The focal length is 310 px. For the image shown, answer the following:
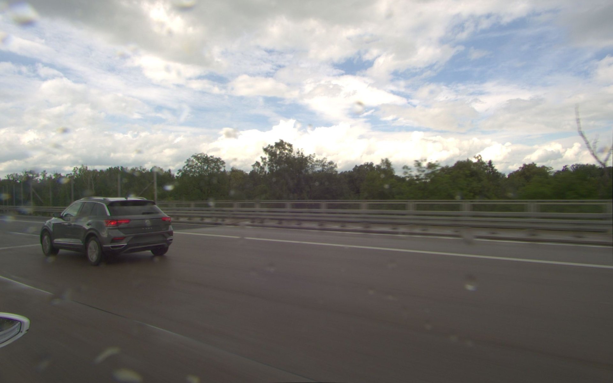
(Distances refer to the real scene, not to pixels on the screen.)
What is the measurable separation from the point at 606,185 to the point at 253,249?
3996 cm

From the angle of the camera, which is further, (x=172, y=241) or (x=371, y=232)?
(x=371, y=232)

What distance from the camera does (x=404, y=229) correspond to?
14424 millimetres

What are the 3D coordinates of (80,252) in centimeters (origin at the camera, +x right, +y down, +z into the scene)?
(-621, 146, 862)

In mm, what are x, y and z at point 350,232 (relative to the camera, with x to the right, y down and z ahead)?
(1971, 1529, 14324)

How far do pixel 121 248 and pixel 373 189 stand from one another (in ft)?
168

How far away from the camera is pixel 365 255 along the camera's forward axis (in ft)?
27.2

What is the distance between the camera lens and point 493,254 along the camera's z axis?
8412 mm

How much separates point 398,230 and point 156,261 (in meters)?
10.2

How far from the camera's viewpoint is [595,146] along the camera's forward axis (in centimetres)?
3223

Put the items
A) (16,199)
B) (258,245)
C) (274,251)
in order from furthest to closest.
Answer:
(16,199), (258,245), (274,251)

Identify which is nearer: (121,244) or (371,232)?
(121,244)

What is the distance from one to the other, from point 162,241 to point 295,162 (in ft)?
187

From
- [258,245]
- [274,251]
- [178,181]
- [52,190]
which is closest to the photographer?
[274,251]

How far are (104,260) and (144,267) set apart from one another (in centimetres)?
162

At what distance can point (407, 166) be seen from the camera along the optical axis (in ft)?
137

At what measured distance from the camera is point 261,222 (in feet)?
61.0

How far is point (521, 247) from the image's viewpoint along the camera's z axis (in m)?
9.72

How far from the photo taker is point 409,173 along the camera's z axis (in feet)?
136

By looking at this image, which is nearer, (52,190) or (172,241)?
(172,241)

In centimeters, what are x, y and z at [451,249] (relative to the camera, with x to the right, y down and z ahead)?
(432, 149, 936)

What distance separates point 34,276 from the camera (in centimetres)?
604

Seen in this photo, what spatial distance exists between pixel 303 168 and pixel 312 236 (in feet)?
162
